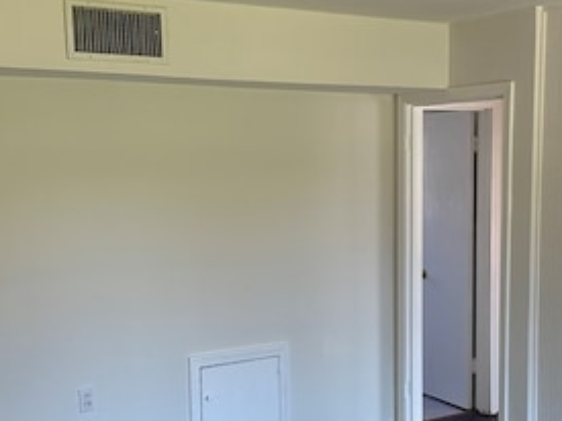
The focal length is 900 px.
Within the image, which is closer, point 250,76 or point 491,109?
point 250,76

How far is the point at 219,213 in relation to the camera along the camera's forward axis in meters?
4.61

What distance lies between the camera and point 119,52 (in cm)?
379

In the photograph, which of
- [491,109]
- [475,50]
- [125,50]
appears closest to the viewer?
[125,50]

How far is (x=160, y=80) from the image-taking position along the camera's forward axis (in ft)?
13.9

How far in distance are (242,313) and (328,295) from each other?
0.55 meters

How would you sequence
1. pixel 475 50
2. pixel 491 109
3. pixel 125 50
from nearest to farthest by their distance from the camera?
1. pixel 125 50
2. pixel 475 50
3. pixel 491 109

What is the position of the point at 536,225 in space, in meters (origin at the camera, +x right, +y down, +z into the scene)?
(1.23, 0.07, 4.22)

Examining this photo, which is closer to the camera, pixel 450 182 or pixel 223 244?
pixel 223 244

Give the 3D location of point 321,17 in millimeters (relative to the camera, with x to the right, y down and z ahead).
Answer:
(198, -905, 4295)

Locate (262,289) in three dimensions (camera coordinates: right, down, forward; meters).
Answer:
(-0.09, 0.42, 4.77)

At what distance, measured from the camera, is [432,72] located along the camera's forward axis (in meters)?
4.64

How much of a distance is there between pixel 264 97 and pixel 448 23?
3.34ft

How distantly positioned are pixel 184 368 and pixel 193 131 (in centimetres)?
119

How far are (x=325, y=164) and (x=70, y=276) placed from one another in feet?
4.98

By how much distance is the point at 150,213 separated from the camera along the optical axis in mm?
4404

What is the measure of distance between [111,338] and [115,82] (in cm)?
120

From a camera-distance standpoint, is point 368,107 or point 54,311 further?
point 368,107

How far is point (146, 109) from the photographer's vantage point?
436 centimetres

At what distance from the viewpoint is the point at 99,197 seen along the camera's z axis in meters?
4.27

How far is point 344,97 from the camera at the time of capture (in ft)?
16.3

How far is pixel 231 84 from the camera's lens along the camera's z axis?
434 cm

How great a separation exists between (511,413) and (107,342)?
203 centimetres
